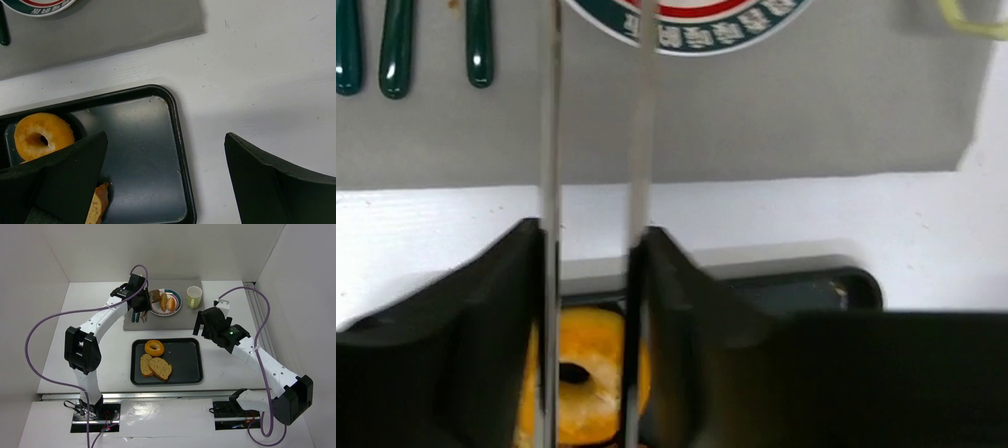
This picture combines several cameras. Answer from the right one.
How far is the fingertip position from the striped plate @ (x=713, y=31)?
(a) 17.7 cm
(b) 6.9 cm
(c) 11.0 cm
(a)
